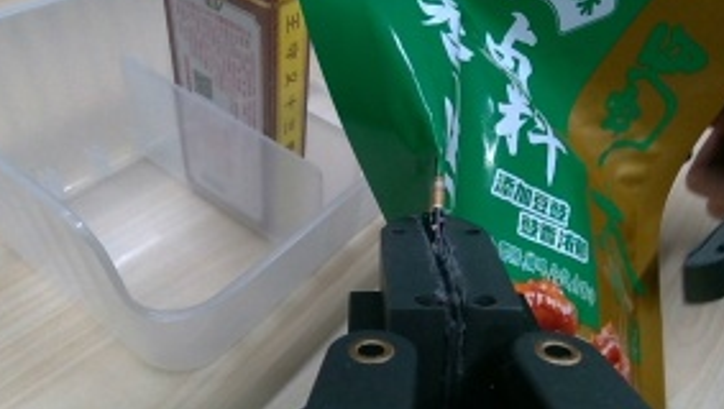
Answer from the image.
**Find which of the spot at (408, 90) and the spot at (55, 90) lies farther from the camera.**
the spot at (55, 90)

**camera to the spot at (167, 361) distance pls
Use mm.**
209 mm

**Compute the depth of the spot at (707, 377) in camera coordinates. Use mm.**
250 mm

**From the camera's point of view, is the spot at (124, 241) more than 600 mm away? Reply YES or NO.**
NO

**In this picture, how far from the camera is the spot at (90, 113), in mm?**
282 mm

